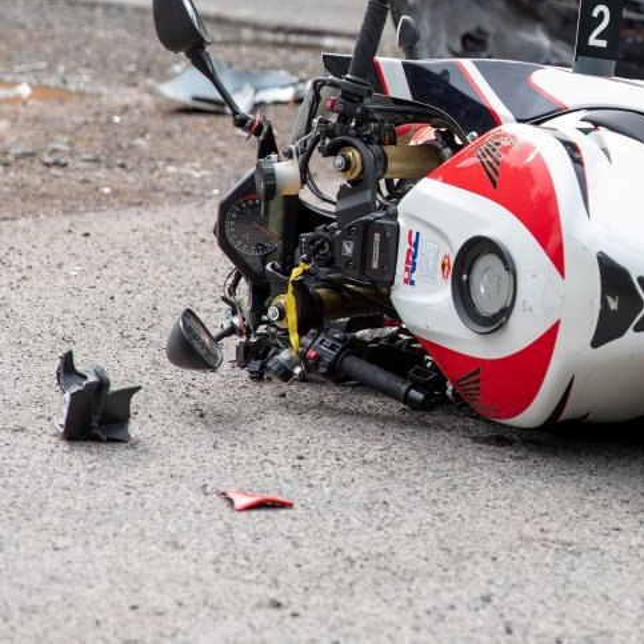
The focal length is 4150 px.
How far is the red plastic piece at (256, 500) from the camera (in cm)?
730.5
